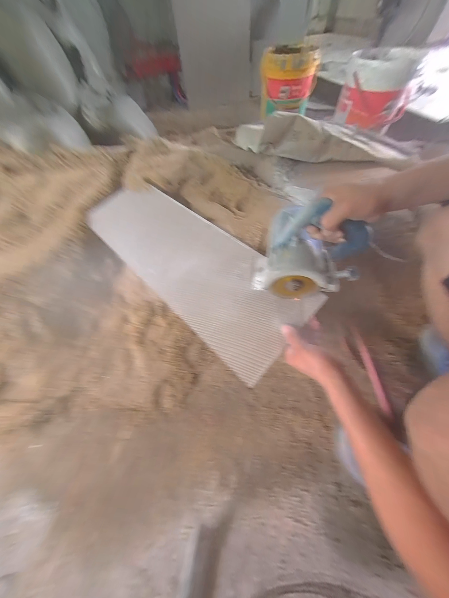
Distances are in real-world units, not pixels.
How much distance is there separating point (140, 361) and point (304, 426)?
0.437m

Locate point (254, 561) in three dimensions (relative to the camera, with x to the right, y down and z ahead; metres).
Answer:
(0.055, 0.476, 0.354)

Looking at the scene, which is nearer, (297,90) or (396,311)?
(396,311)

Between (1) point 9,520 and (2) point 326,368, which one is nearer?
(2) point 326,368

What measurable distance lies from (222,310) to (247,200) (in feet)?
1.324

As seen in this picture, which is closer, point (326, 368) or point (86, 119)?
point (326, 368)

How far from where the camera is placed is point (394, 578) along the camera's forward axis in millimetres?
331

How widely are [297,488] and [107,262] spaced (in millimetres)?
729

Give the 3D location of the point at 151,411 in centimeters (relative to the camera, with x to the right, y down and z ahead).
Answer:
(-17.9, 27.7, 48.1)

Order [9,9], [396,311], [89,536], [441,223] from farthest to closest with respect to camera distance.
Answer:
[9,9], [396,311], [89,536], [441,223]

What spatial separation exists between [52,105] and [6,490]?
4.202 feet

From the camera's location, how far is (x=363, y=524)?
37.5 cm

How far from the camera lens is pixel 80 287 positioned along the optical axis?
0.562m

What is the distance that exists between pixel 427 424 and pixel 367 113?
145.2 centimetres

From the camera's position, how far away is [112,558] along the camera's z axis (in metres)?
0.370

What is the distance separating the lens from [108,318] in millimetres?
569

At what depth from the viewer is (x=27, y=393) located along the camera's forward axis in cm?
51.1

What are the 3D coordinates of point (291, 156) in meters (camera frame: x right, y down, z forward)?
(0.229, -0.487, 0.669)

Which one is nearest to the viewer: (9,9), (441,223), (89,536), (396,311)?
(441,223)

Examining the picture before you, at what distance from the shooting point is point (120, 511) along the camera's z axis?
1.316 feet

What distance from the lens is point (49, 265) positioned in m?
0.541

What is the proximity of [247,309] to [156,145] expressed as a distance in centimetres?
79.9

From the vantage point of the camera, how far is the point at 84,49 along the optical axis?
2.993ft
